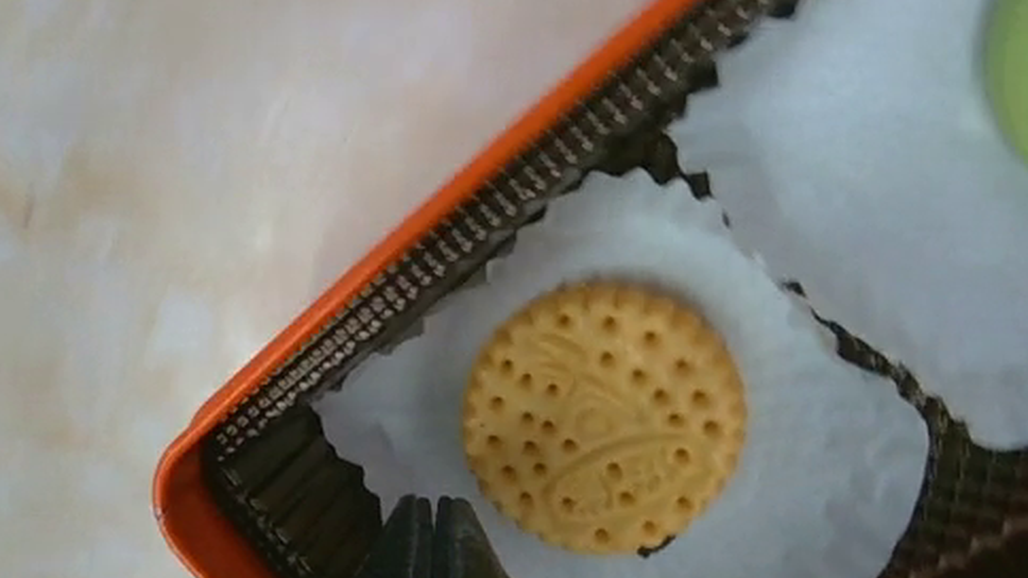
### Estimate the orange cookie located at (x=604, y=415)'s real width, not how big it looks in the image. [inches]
2.0 inches.

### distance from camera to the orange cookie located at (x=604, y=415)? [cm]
16.1 centimetres.

